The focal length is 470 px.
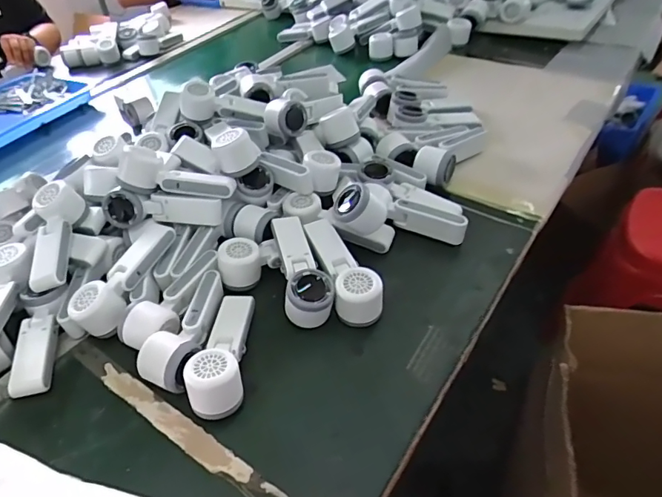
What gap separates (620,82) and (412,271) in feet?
2.216

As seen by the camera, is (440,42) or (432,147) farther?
(440,42)

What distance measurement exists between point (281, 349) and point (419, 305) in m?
0.186

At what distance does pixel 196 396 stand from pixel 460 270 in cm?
38.5

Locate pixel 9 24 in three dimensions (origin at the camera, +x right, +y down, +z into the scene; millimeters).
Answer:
(-1093, -761, 1504)

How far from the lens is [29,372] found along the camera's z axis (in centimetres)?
51.5

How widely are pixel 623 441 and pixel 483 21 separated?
3.168 ft

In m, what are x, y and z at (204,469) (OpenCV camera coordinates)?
(-0.128, 0.222, 0.464)

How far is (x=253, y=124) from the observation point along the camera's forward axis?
2.586ft

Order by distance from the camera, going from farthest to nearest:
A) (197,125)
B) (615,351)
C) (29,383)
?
1. (615,351)
2. (197,125)
3. (29,383)

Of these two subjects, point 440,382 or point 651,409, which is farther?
point 651,409

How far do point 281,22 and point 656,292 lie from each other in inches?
50.21

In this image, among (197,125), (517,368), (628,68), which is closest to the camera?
(197,125)

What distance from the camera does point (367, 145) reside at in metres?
0.811

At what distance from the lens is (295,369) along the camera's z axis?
21.90 inches

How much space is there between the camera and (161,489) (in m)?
0.452

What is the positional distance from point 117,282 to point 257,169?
27.1 centimetres

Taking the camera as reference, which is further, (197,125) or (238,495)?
(197,125)

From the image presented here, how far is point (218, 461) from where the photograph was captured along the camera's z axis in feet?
1.540

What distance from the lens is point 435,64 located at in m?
1.141

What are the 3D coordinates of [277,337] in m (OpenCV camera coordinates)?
(-0.068, 0.111, 0.587)

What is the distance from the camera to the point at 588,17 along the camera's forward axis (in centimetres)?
114.9

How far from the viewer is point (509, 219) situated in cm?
74.5
